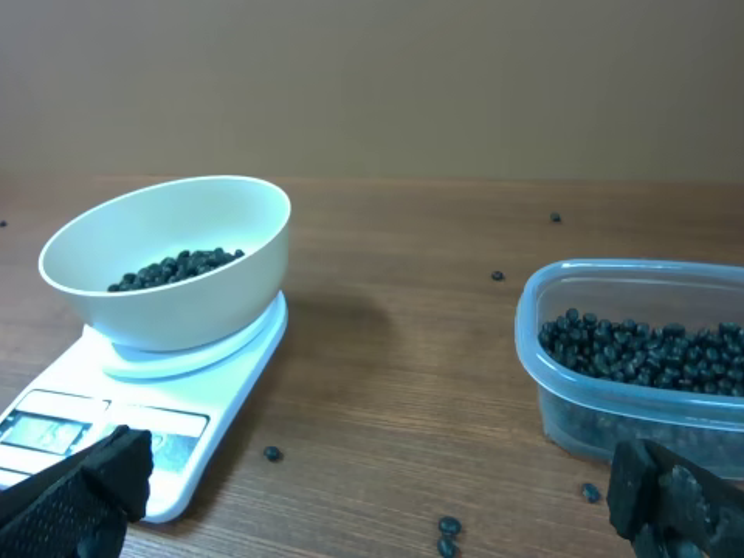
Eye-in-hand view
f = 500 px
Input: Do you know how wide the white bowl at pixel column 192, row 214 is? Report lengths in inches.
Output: Looks like 5.2 in.
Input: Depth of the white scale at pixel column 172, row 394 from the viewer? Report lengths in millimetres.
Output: That's 323 mm.
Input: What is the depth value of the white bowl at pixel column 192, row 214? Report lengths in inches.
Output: Maybe 16.5 in.
